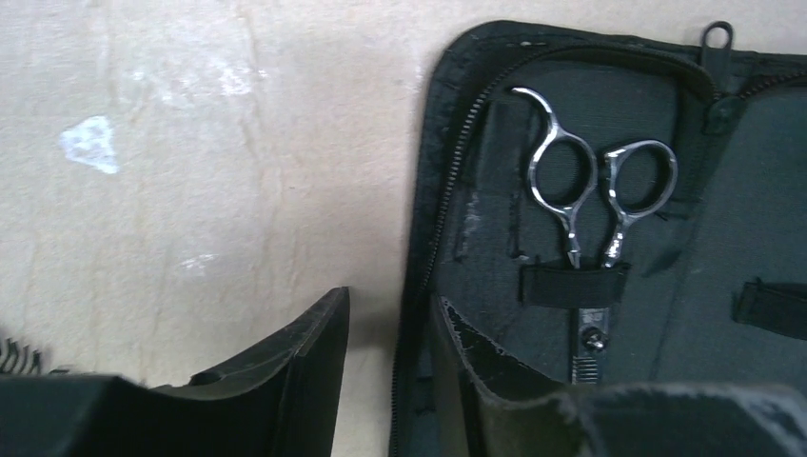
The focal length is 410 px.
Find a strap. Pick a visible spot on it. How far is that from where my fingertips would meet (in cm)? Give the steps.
Where the fingertips would meet: pixel (387, 299), depth ≈ 14.8 cm
Strap: pixel (570, 283), depth ≈ 14.9 cm
Ahead = object depth − fingertip depth = 14.9 − 14.8 = 0.1 cm
Right of the fingertips ≈ 6.7 cm
Down from the fingertips ≈ -0.6 cm
Distance = √(ahead² + right² + down²) = √(0.1² + 6.7² + (-0.6)²) = 6.7 cm
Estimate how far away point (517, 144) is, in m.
0.14
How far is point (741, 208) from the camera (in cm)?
15.1
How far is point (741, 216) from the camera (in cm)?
15.2
